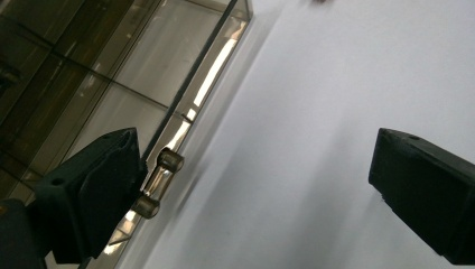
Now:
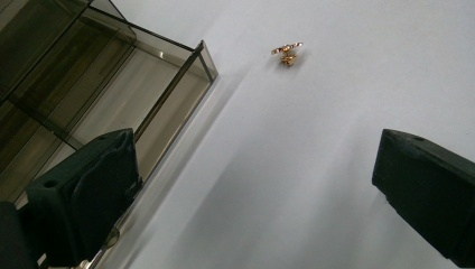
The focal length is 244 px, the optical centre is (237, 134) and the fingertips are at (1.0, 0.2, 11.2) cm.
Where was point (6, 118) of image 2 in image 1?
[43, 64]
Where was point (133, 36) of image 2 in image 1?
out of view
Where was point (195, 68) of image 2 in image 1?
[234, 12]
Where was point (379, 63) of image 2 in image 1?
out of view
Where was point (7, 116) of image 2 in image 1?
[44, 63]
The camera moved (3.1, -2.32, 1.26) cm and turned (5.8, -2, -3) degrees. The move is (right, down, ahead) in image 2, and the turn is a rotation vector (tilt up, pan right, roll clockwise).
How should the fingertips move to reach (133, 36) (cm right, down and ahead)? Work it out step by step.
Same point in image 1: out of view, so can't triangulate
Depth by eye ~ 16.4 cm
Right of the camera = (x - centre x) * depth / focal length = (133 - 237) * 16.4 / 244 = -7.0 cm
Down from the camera = (y - centre y) * depth / focal length = (36 - 134) * 16.4 / 244 = -6.6 cm
From the fingertips = (right, down, depth) - fingertips = (-7.0, -6.6, 16.4) - (1.0, 0.2, 11.2) = (-8.0, -6.8, 5.2) cm
Is that point where the fingertips would close? no
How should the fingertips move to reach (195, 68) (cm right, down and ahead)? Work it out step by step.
Same point in image 1: (234, 12)
Lens distortion: small
Corrected for the turn = (234, 12) rotated by (-5.8, 2, 3) degrees = (248, 42)
Disparity in x = 248 - 195 = 53 px
Pixels from centre = 248 - 237 = 11 px
Depth = (focal length * move right - pixels from centre * move ahead) / disparity = (244 * 3.1 - 11 * 1.26) / 53 = (756.4 - 13.86) / 53 = 742.54 / 53 = 14.0 cm
Right of the camera = (x - centre x) * depth / focal length = (195 - 237) * 14.0 / 244 = -2.4 cm
Down from the camera = (y - centre y) * depth / focal length = (68 - 134) * 14.0 / 244 = -3.8 cm
From the fingertips = (right, down, depth) - fingertips = (-2.4, -3.8, 14.0) - (1.0, 0.2, 11.2) = (-3.4, -4.0, 2.8) cm
Is that point where the fingertips would close? no
